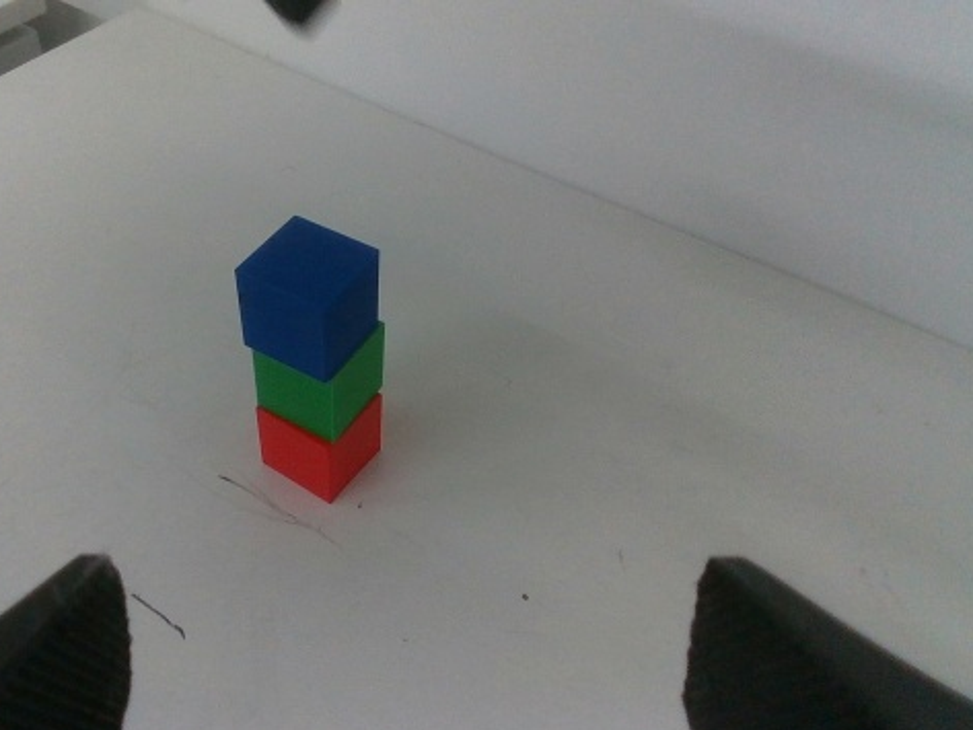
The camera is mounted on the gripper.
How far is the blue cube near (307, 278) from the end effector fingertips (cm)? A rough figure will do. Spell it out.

thirty-two centimetres

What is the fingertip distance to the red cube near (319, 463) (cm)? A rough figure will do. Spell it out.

thirty-nine centimetres

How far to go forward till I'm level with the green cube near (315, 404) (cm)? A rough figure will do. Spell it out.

thirty-four centimetres

